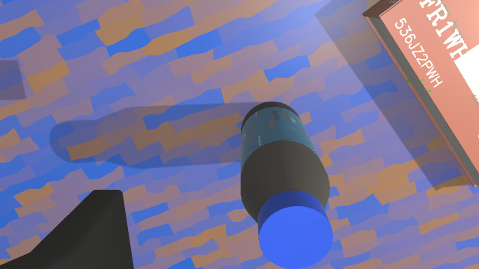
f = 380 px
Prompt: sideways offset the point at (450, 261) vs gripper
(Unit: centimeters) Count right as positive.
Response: 15.2

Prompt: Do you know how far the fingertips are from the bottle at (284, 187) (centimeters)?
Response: 8.1

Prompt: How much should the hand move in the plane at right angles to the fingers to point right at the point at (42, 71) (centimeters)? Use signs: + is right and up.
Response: [-16.2, 0.2]

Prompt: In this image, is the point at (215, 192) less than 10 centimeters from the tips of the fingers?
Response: nope

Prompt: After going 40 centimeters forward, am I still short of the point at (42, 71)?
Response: nope

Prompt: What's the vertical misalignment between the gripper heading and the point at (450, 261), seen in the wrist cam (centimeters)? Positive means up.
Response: -15.7

